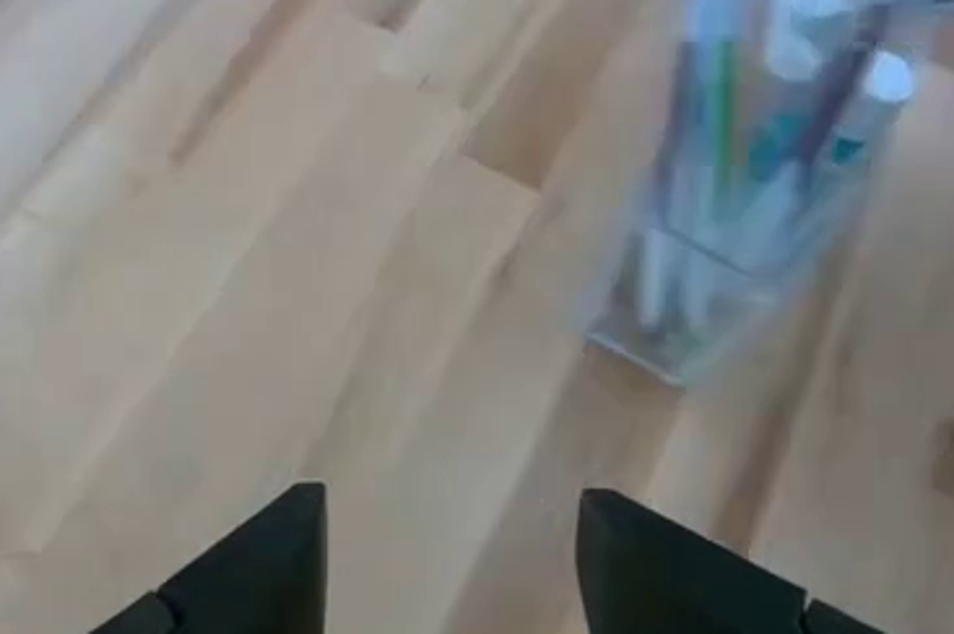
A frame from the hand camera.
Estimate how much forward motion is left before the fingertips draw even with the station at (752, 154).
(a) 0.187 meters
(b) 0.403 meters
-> (a) 0.187 meters
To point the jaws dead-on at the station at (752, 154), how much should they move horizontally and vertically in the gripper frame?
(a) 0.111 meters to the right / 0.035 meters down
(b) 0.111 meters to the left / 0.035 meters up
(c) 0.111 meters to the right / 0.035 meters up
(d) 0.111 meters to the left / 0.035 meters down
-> (c) 0.111 meters to the right / 0.035 meters up
